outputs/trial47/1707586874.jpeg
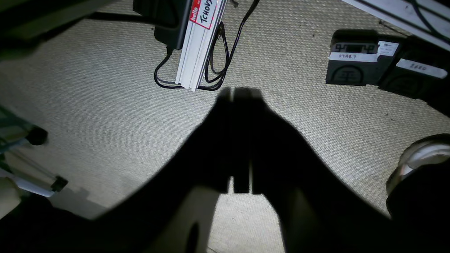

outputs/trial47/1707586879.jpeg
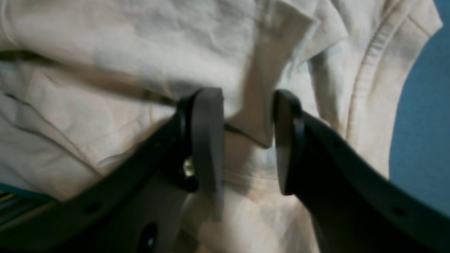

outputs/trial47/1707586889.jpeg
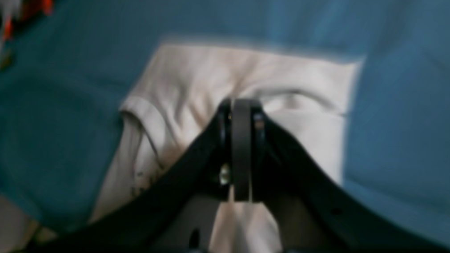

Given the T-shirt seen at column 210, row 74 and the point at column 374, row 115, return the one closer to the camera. the point at column 374, row 115
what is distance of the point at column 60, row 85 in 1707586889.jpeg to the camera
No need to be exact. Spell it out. three hundred seven millimetres
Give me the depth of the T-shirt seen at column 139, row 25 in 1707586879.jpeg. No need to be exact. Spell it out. one hundred thirty-seven millimetres
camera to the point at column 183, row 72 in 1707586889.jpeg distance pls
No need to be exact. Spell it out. two hundred thirty-five millimetres
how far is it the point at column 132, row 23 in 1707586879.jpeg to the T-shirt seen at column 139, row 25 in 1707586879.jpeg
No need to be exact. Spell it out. five millimetres
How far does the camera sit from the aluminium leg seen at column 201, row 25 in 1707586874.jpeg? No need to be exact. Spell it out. five hundred thirty-four millimetres
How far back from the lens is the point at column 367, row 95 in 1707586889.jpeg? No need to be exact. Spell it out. one hundred sixty-seven millimetres
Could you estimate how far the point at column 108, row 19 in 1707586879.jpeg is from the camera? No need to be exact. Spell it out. one hundred forty millimetres
